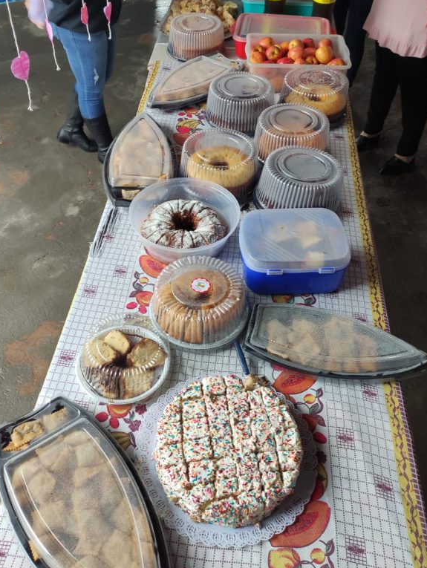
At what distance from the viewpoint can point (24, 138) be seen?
12.1ft

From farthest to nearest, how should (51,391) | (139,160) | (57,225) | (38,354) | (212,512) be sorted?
(57,225) > (38,354) > (139,160) > (51,391) > (212,512)

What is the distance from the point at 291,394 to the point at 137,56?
4.21 metres

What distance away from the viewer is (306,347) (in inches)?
53.3

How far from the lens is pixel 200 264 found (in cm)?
146

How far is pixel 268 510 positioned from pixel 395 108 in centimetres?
379

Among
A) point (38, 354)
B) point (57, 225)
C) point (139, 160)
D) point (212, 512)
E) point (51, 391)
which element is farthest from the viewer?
point (57, 225)

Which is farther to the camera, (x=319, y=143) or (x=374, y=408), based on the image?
(x=319, y=143)

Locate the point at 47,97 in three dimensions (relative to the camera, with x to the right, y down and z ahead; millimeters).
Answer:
(-1381, -1546, 4042)

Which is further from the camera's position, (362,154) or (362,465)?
(362,154)

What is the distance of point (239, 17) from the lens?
2.52m

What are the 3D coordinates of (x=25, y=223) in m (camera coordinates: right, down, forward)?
(-1.19, -0.38, 3.13)

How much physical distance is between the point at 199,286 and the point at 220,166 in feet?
1.86

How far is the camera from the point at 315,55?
2247 mm

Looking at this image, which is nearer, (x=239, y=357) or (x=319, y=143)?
(x=239, y=357)

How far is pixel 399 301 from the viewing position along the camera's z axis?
9.20 feet

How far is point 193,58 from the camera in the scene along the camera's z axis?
2.46 m

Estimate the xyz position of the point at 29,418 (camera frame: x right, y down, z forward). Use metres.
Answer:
(-0.43, 0.31, 1.18)

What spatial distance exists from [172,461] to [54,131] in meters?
3.25

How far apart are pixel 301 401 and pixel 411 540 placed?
0.36 m

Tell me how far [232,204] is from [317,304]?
44 centimetres

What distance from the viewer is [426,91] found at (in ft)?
9.17

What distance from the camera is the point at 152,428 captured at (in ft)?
4.01
